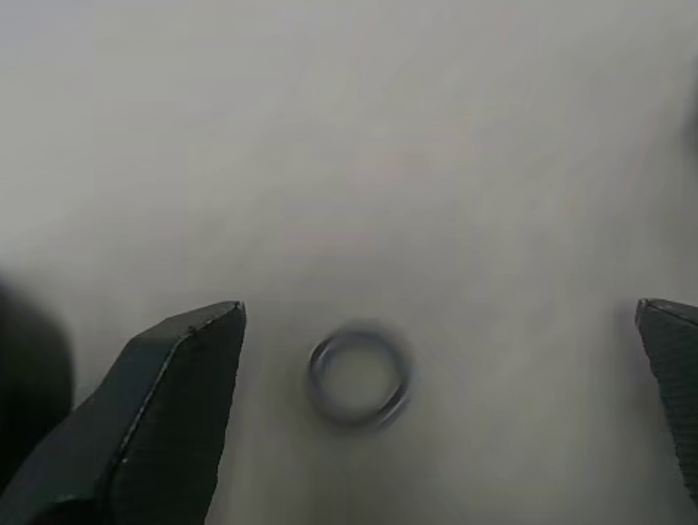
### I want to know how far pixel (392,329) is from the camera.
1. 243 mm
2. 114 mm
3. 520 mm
2. 114 mm

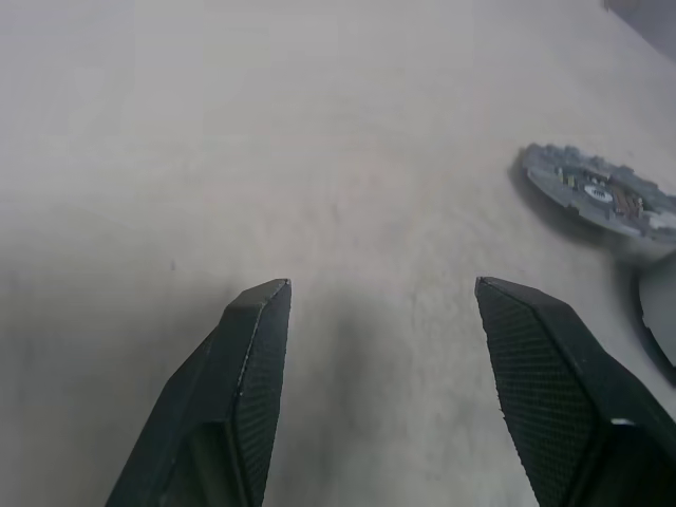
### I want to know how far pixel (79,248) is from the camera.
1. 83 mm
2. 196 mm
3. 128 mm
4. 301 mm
3. 128 mm

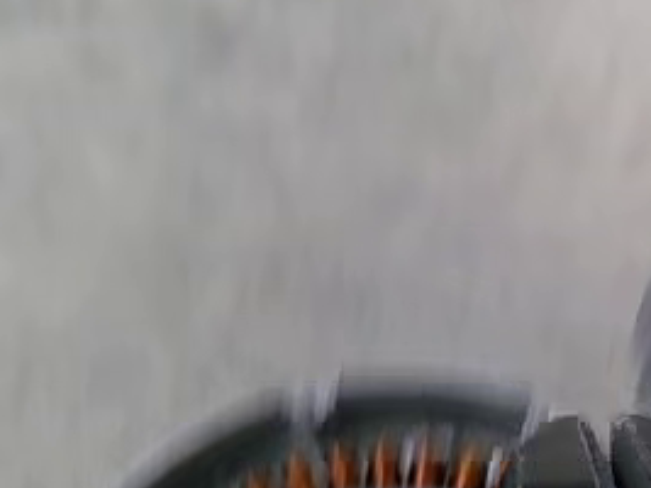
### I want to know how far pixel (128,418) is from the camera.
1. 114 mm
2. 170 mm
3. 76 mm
2. 170 mm

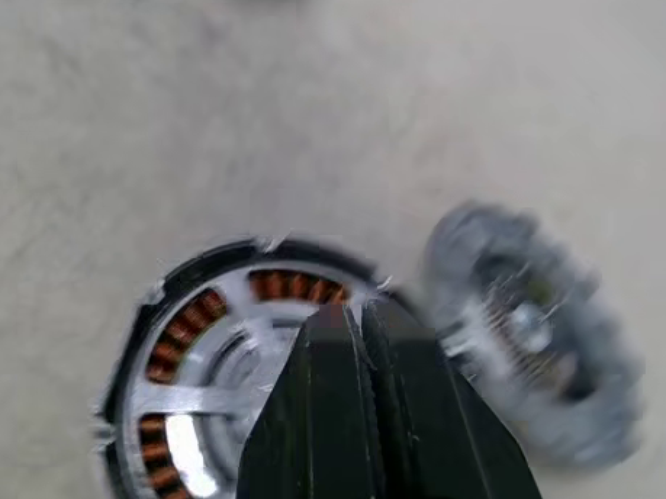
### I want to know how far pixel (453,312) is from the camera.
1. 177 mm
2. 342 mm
1. 177 mm

